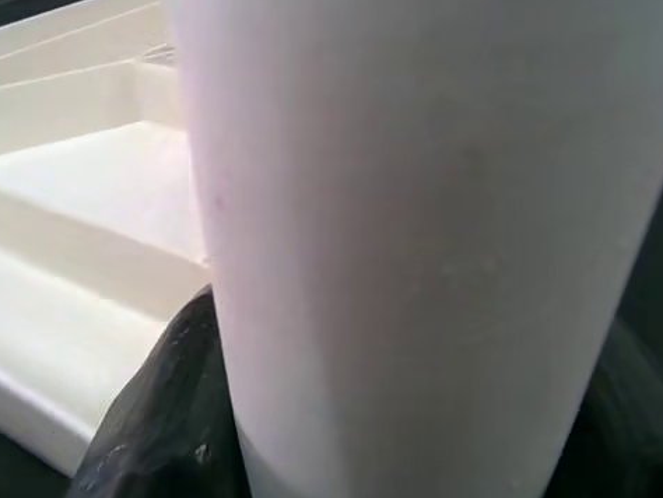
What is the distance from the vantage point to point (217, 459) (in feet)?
0.190

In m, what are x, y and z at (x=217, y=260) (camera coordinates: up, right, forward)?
(-0.001, -0.011, 0.055)

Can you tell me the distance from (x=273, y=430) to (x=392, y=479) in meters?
0.012

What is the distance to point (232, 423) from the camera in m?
0.061

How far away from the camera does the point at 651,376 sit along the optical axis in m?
0.063

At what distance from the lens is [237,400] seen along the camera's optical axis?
60mm

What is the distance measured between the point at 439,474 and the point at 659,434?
0.075ft

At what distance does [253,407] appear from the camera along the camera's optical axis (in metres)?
0.058

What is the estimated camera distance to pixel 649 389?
61 millimetres

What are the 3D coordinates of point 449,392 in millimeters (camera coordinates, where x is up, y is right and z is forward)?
(-13, 10, 51)

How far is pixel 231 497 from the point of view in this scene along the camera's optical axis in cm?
6.0

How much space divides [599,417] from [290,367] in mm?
32

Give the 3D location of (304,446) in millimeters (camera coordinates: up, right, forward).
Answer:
(-19, -3, 56)

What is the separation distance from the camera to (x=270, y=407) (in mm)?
56

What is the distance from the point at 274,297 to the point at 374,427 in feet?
0.049

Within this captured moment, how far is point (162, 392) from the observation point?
0.061 m
